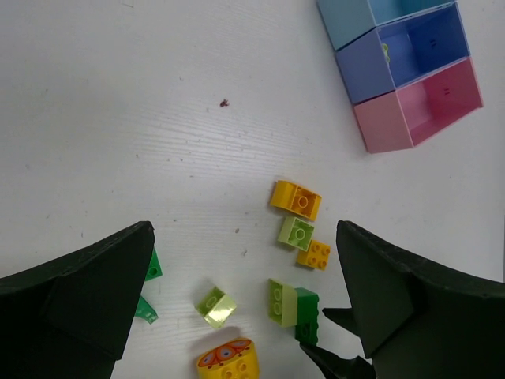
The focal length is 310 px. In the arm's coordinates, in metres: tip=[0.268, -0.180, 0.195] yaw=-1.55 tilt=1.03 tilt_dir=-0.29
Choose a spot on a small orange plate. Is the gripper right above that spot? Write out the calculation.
Small orange plate: at (315, 254)
Where the gripper would land: (167, 220)
Offset right in the picture ≈ 0.170 m
Offset up in the picture ≈ -0.044 m
Picture right, in the arm's axes = (cos(yaw), sin(yaw)) = (cos(-1.55), sin(-1.55)) = (0.021, -1.000)
Picture up, in the arm's axes = (-sin(yaw), cos(yaw)) = (1.000, 0.021)
Move = offset right × picture right + offset up × picture up = 0.170 × (0.021, -1.000) + (-0.044) × (1.000, 0.021) = (-0.040, -0.171) m
Target = tip + move = (0.268, -0.180) + (-0.040, -0.171) = (0.228, -0.351) m
Distance to move = √((-0.040)² + (-0.171)²) = 0.176 m
Lined up (within 0.02 m)? 0.176 ≥ 0.02, so no
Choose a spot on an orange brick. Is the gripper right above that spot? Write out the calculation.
Orange brick: at (296, 200)
Where the gripper would land: (167, 220)
Offset right in the picture ≈ 0.142 m
Offset up in the picture ≈ 0.021 m
Picture right, in the arm's axes = (cos(yaw), sin(yaw)) = (cos(-1.55), sin(-1.55)) = (0.021, -1.000)
Picture up, in the arm's axes = (-sin(yaw), cos(yaw)) = (1.000, 0.021)
Move = offset right × picture right + offset up × picture up = 0.142 × (0.021, -1.000) + 0.021 × (1.000, 0.021) = (0.024, -0.142) m
Target = tip + move = (0.268, -0.180) + (0.024, -0.142) = (0.292, -0.322) m
Distance to move = √(0.024² + (-0.142)²) = 0.144 m
Lined up (within 0.02 m)? 0.144 ≥ 0.02, so no
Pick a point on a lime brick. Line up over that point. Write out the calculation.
Lime brick: at (296, 232)
Where the gripper would land: (167, 220)
Offset right in the picture ≈ 0.141 m
Offset up in the picture ≈ -0.016 m
Picture right, in the arm's axes = (cos(yaw), sin(yaw)) = (cos(-1.55), sin(-1.55)) = (0.021, -1.000)
Picture up, in the arm's axes = (-sin(yaw), cos(yaw)) = (1.000, 0.021)
Move = offset right × picture right + offset up × picture up = 0.141 × (0.021, -1.000) + (-0.016) × (1.000, 0.021) = (-0.013, -0.141) m
Target = tip + move = (0.268, -0.180) + (-0.013, -0.141) = (0.255, -0.321) m
Distance to move = √((-0.013)² + (-0.141)²) = 0.142 m
Lined up before moving (within 0.02 m)? 0.142 ≥ 0.02, so no
